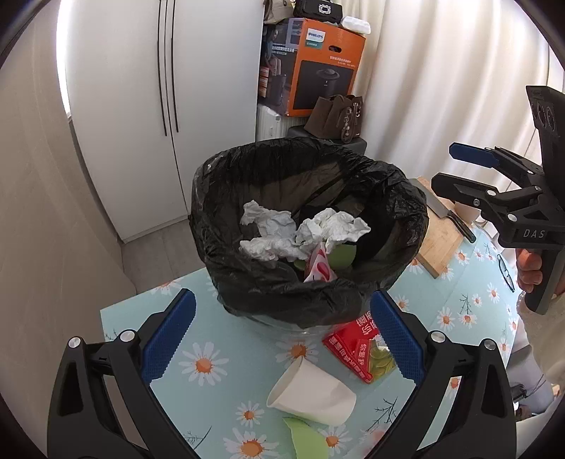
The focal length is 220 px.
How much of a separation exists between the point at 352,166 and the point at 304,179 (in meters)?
0.08

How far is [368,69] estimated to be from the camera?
88.5 cm

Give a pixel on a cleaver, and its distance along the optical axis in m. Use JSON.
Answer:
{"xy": [442, 208], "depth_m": 0.514}

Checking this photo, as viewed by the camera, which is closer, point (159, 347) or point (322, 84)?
point (159, 347)

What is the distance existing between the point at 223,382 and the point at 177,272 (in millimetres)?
1040

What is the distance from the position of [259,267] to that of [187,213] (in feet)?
4.46

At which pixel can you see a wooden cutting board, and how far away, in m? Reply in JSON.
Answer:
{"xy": [441, 240], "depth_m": 0.431}

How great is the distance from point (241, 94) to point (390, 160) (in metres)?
0.88

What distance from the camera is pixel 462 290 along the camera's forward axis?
35.6 cm

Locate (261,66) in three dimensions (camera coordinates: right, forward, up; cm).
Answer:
(-11.4, 96.5, 91.5)

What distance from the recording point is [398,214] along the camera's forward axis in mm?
222

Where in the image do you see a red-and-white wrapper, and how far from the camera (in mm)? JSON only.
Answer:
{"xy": [319, 270], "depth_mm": 246}

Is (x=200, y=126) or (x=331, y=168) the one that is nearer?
(x=331, y=168)

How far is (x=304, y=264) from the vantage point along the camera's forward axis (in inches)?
11.94

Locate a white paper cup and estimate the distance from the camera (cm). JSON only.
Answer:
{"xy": [313, 393], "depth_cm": 18.9}

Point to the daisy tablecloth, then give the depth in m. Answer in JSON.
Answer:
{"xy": [219, 357], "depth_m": 0.252}

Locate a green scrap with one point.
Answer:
(305, 439)

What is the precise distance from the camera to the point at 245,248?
0.27m

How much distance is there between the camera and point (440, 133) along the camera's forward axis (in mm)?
724

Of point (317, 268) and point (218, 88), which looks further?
point (218, 88)

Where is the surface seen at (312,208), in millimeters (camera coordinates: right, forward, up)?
(51, 362, 35)

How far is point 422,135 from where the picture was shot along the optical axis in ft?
2.65

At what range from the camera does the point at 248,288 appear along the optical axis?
0.486 feet
